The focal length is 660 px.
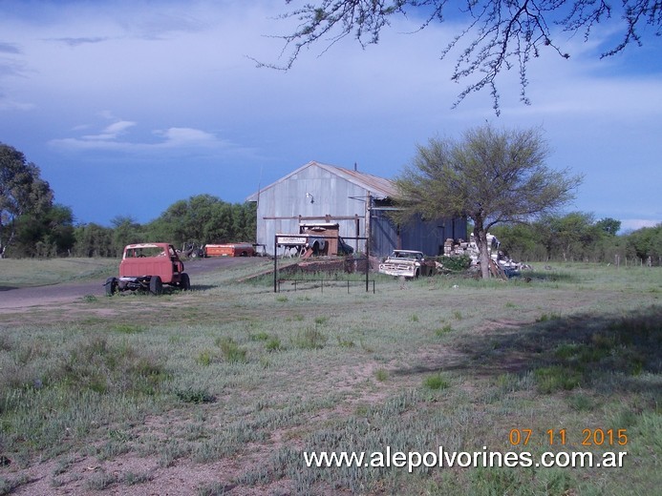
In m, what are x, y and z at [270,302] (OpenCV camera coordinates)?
(-1.92, 1.75, 21.09)

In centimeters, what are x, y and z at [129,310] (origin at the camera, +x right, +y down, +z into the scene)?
(-587, 182, 1931)

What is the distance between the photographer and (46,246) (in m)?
65.8

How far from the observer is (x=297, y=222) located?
40.5 metres

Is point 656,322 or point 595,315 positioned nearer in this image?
point 656,322

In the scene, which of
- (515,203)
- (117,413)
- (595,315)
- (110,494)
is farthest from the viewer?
(515,203)

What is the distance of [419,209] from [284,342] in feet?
76.2

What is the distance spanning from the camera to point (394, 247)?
4053cm

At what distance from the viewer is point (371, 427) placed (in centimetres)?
636

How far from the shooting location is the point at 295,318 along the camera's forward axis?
16.2m

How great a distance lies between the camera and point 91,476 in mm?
5207

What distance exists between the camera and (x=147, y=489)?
4.98 metres

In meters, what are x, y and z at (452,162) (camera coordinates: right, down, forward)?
(6.04, -4.26, 33.00)

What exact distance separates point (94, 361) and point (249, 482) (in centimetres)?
442

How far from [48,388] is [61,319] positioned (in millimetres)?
9732

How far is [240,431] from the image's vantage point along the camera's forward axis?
6250mm

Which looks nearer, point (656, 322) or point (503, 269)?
point (656, 322)

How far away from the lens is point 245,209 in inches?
2766

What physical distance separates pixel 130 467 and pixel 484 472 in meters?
2.84

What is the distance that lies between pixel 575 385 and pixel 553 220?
26.8 m

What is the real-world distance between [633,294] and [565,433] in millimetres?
20204

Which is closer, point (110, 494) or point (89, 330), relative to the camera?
point (110, 494)

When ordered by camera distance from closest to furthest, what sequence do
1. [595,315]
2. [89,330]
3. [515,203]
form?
1. [89,330]
2. [595,315]
3. [515,203]
